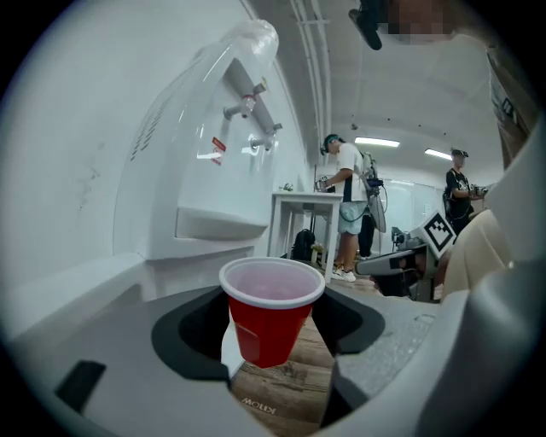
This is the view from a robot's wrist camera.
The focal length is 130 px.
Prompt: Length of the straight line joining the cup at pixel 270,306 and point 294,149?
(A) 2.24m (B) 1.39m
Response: (A) 2.24m

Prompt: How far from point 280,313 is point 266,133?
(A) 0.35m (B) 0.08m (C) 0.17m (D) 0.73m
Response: (A) 0.35m

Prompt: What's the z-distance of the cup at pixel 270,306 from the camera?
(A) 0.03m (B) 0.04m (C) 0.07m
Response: (C) 0.07m

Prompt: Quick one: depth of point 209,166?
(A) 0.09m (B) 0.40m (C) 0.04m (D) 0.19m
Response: (D) 0.19m

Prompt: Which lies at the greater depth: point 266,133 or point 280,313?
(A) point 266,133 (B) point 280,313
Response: (A) point 266,133

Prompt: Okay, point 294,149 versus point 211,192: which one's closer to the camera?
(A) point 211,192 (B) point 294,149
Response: (A) point 211,192

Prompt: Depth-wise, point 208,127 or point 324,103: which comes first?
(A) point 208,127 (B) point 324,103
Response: (A) point 208,127

